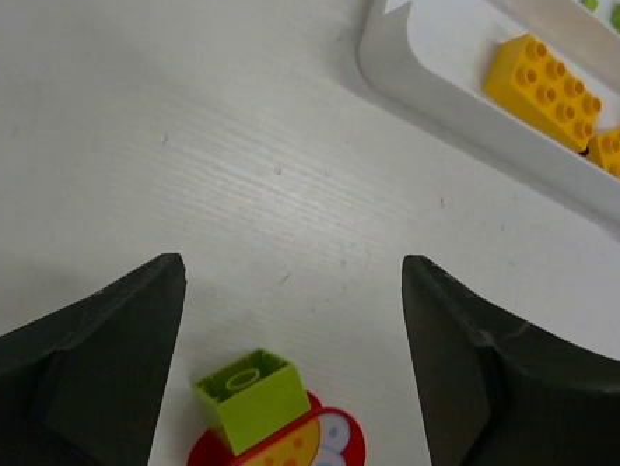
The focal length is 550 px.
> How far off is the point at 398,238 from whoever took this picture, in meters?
Roughly 0.257m from the viewpoint.
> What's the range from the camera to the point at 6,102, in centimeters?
The depth is 18.3cm.
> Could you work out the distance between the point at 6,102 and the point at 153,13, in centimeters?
About 6.2cm apart.
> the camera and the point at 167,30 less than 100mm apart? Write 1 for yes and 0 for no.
0
